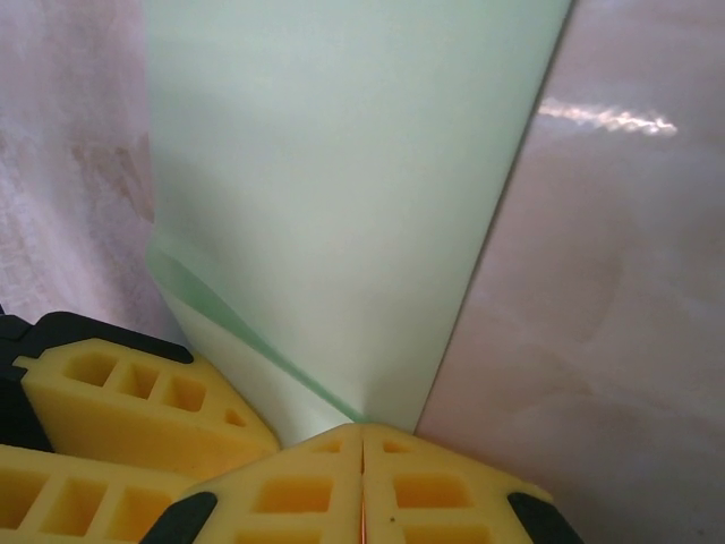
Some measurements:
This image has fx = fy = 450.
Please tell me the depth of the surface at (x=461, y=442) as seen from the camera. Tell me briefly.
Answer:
I'd say 7.7 centimetres.
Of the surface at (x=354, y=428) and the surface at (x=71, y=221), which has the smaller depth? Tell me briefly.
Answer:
The closer one is the surface at (x=354, y=428).
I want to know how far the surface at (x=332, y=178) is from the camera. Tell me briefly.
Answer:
Close to 7.9 centimetres.
